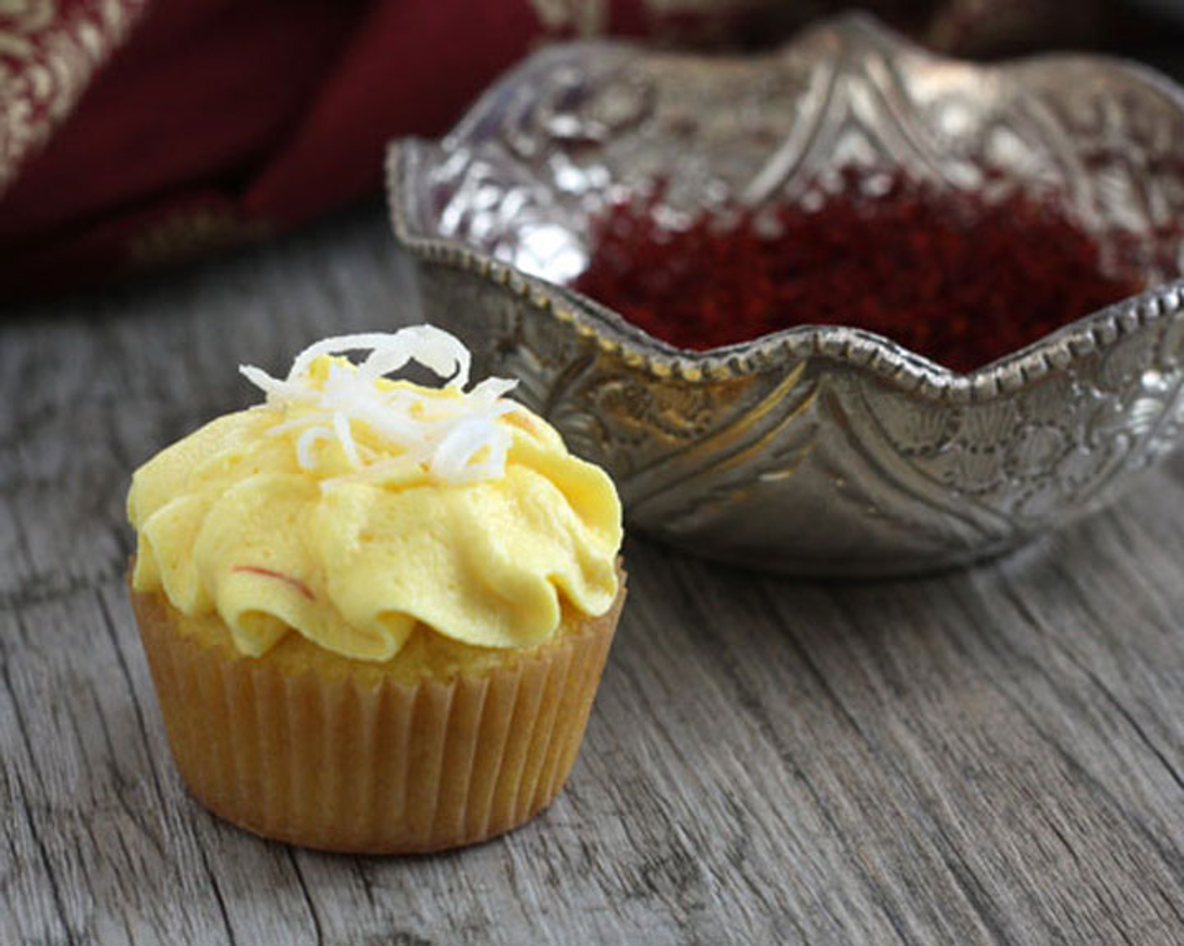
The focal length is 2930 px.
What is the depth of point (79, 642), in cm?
47.0
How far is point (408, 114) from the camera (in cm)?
59.7
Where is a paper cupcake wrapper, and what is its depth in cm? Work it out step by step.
Position in the image: (372, 741)
Edge pixels: (168, 734), (579, 744)
Span in the image = √((579 - 168)² + (744 - 734)²) = 411 px
Physical span ≈ 5.8 cm
Depth = focal length × physical span / span in the image = 2930 × 5.8 / 411 = 41.3 cm
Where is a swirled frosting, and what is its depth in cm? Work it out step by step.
Position in the image: (375, 509)
Edge pixels: (129, 504), (617, 514)
Span in the image = √((617 - 129)² + (514 - 504)²) = 488 px
Physical span ≈ 6.7 cm
Depth = focal length × physical span / span in the image = 2930 × 6.7 / 488 = 40.2 cm
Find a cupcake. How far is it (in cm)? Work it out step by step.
Position in the image: (375, 602)
Edge pixels: (375, 336), (375, 849)
Span in the image = 849 - 336 = 513 px
Physical span ≈ 7.1 cm
Depth = focal length × physical span / span in the image = 2930 × 7.1 / 513 = 40.6 cm
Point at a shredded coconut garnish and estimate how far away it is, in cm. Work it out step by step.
Position in the image: (397, 412)
Edge pixels: (239, 369), (508, 431)
Span in the image = √((508 - 239)² + (431 - 369)²) = 276 px
Physical span ≈ 3.9 cm
Depth = focal length × physical span / span in the image = 2930 × 3.9 / 276 = 41.4 cm
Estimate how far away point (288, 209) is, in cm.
59.7
